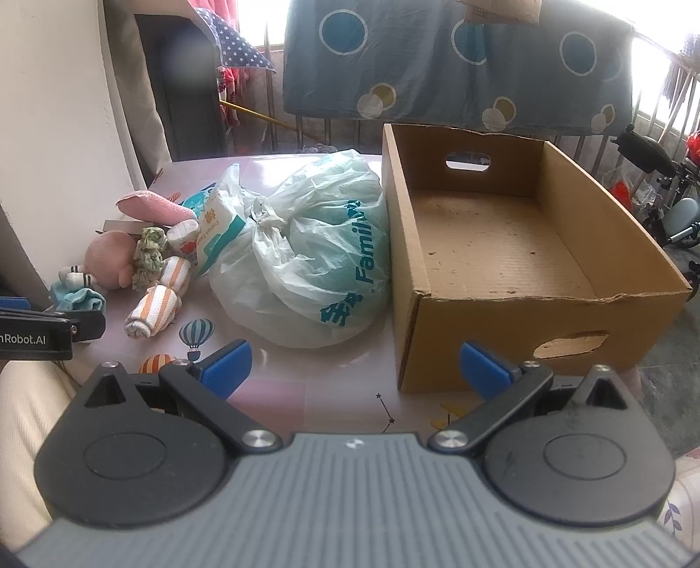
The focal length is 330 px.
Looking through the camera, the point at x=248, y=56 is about 77.0 centimetres away.
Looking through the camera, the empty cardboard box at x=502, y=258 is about 38.8 centimetres away.
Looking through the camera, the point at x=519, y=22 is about 75.5 centimetres away.
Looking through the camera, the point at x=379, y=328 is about 30.2 centimetres away.
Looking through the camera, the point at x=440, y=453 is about 5.6 centimetres away.
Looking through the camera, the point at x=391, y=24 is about 106.9 centimetres away.
